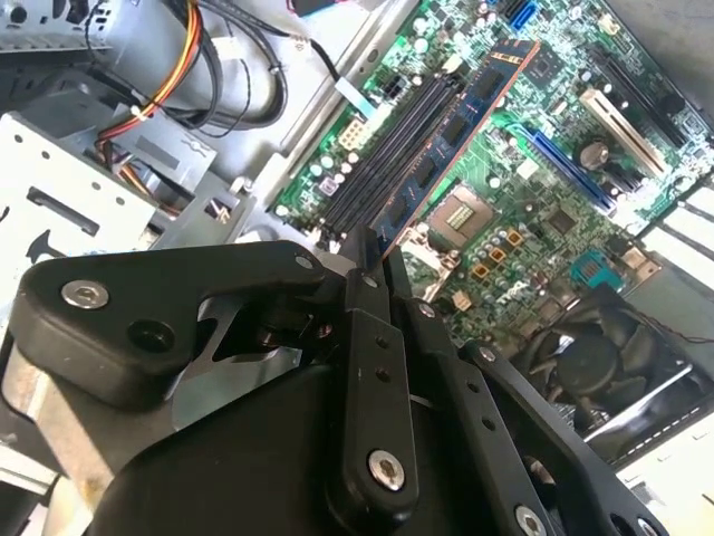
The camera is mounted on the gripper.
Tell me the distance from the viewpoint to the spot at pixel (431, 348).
4.1 inches

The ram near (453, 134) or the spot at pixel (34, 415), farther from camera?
The ram near (453, 134)

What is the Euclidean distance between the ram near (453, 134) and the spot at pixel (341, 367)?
3.6 inches

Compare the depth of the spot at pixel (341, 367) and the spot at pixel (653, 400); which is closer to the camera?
The spot at pixel (341, 367)

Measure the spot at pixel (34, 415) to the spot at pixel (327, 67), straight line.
10.6 inches

